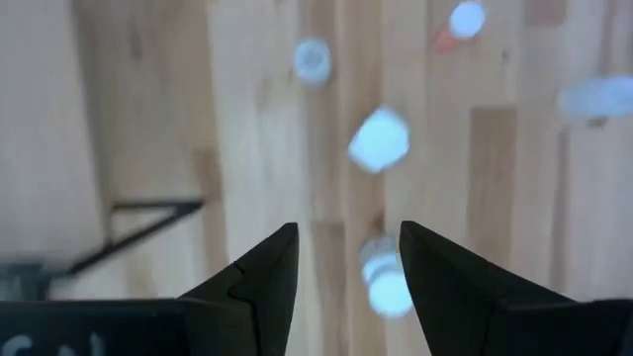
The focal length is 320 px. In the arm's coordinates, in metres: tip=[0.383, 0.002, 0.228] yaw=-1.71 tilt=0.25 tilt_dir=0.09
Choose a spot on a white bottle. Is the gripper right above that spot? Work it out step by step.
White bottle: pixel (598, 98)
Where the gripper would land: (343, 175)
Gap right in the image: about 0.216 m
Gap up in the image: about 0.070 m
Image right, in the arm's axes = (cos(yaw), sin(yaw)) = (cos(-1.71), sin(-1.71)) = (-0.139, -0.990)
Image up, in the arm's axes = (-sin(yaw), cos(yaw)) = (0.990, -0.139)
Move = gap right * image right + gap up * image up = 0.216 * (-0.139, -0.990) + 0.070 * (0.990, -0.139) = (0.039, -0.224) m
New position = tip + move = (0.383, 0.002) + (0.039, -0.224) = (0.422, -0.222) m
Distance to move = sqrt(0.039^2 + (-0.224)^2) = 0.227 m
Lined up (within 0.02 m)? 0.227 >= 0.02, so no
